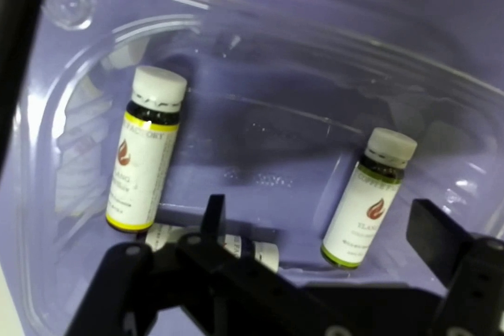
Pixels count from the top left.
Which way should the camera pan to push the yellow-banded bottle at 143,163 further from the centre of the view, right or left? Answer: right
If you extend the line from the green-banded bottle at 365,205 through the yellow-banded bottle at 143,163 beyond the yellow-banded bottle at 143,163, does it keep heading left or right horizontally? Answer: left
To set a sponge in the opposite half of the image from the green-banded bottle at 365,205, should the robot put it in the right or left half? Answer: left
